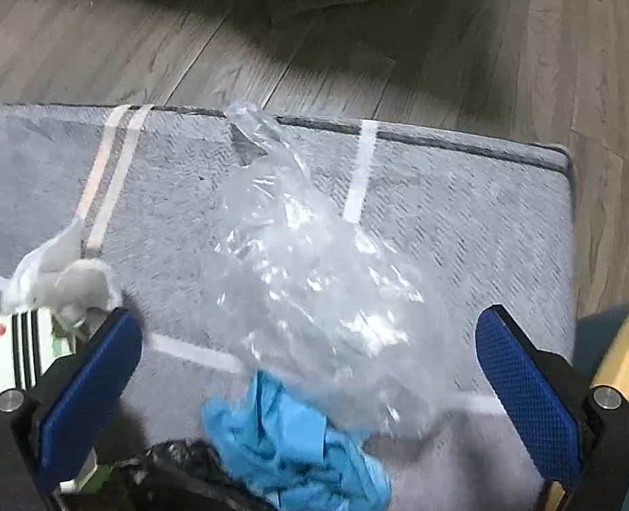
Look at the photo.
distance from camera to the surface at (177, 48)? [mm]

475 mm

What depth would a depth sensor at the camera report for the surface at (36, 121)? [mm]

198 mm

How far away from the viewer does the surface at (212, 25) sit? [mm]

481 mm

